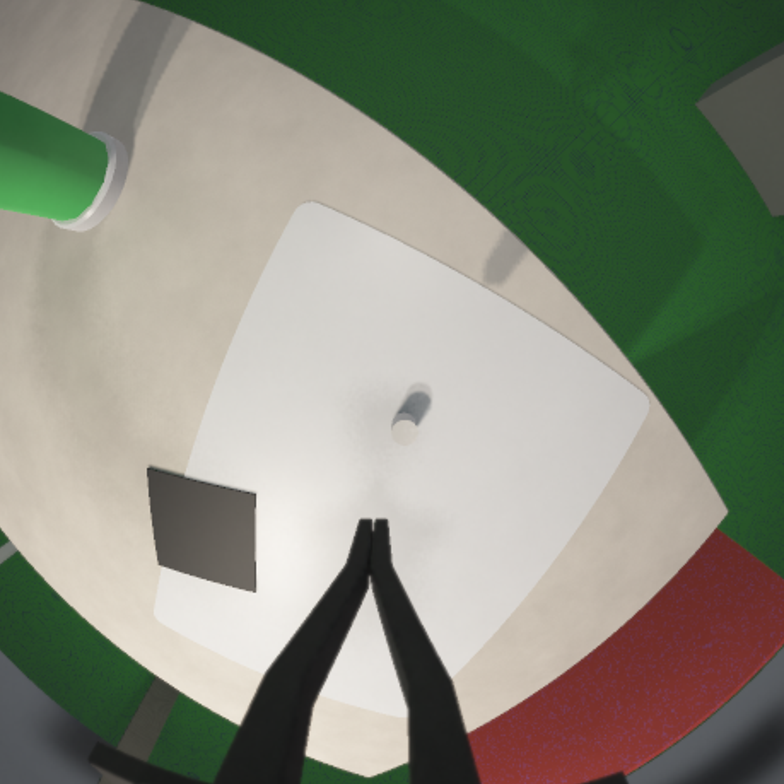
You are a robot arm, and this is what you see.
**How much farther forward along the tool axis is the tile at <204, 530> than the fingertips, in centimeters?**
13 centimeters.

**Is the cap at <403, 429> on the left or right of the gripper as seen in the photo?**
Right.

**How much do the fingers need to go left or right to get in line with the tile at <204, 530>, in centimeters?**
16 centimeters left.

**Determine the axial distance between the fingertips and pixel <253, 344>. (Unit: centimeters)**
13 centimeters.

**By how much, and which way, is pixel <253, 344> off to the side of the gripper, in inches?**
4 inches left.

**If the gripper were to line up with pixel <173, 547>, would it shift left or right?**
Left.

